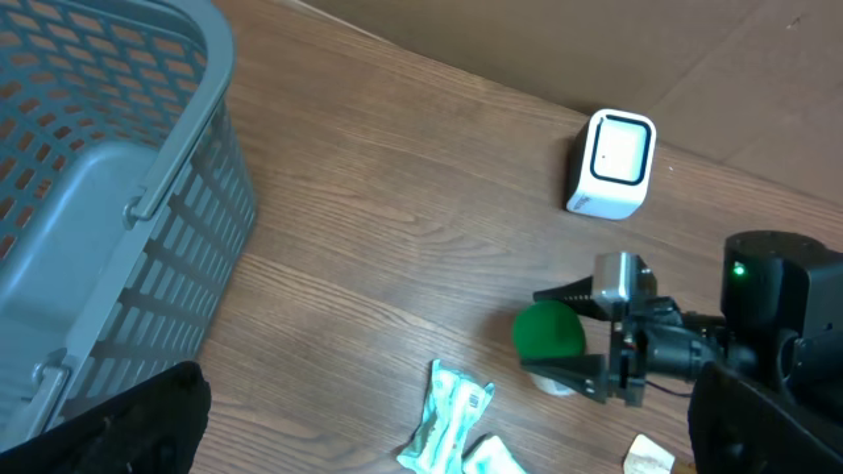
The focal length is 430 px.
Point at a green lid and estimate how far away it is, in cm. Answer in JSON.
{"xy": [548, 335], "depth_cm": 41.0}
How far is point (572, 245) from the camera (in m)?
0.58
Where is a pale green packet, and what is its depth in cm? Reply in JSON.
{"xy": [457, 400], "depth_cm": 47.6}
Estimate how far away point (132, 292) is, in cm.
28.4
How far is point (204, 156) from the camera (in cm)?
32.8
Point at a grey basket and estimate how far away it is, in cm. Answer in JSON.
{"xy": [115, 184], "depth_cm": 52.7}
